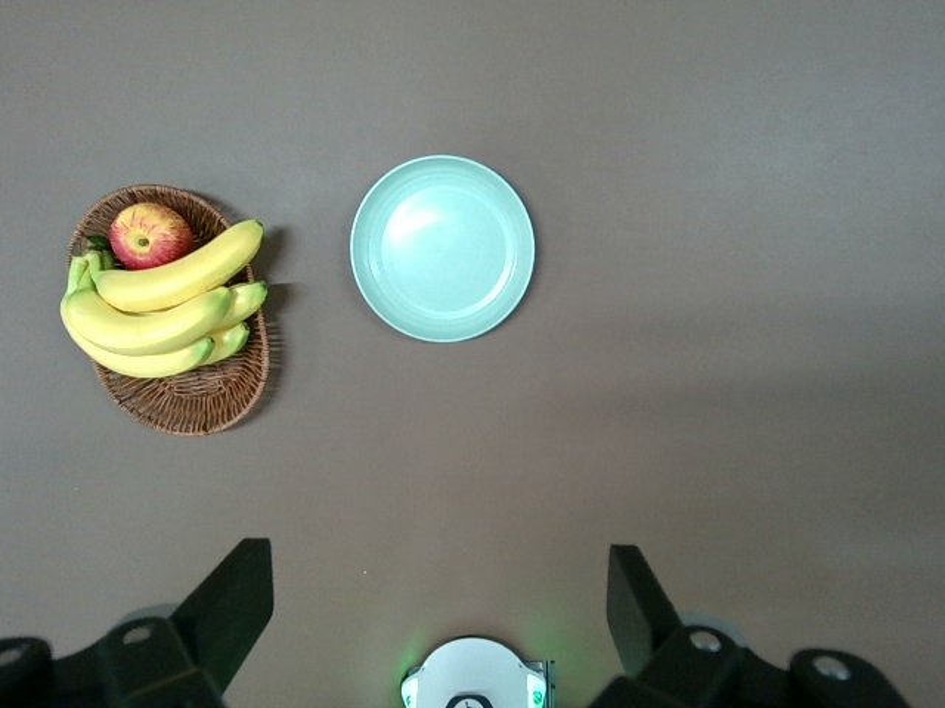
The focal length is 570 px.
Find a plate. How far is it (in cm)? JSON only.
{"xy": [440, 232], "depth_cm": 63.2}
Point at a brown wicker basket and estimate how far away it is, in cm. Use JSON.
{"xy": [208, 398], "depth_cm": 67.0}
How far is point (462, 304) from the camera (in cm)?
64.5
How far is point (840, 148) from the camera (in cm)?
61.2
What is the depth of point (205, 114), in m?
0.614
